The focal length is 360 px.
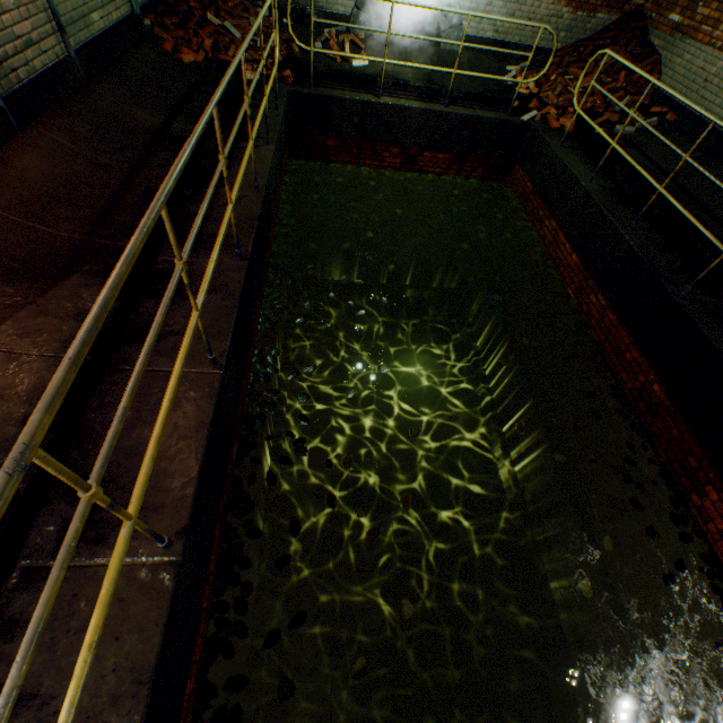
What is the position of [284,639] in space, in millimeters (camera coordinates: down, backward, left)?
(4155, -5395, 1155)

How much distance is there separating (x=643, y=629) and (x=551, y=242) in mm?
5665

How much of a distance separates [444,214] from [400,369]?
12.7 ft

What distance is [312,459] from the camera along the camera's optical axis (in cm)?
727

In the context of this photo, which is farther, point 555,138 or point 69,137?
point 555,138

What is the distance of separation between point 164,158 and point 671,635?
7833 mm

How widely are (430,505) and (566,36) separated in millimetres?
10295

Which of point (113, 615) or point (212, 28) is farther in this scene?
point (212, 28)

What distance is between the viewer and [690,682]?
12.4 feet

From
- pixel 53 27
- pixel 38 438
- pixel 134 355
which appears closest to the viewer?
pixel 38 438

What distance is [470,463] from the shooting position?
25.0 feet

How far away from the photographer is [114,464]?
221 centimetres

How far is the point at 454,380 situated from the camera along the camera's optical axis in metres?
8.85

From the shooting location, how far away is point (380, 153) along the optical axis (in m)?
7.32

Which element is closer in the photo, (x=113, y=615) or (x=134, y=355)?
(x=113, y=615)

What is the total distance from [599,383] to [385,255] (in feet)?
19.2

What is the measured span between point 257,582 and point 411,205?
7.94 meters

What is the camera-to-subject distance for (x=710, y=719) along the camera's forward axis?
3.58 meters

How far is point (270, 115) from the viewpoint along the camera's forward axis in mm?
5582

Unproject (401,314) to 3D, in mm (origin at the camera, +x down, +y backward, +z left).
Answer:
(-1304, -10055, -1115)

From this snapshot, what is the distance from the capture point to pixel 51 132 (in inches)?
143

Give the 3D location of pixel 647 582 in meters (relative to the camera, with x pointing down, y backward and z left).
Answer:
(2.62, -4.29, -3.40)

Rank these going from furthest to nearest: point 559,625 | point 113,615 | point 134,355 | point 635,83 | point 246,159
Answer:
point 635,83, point 559,625, point 246,159, point 134,355, point 113,615
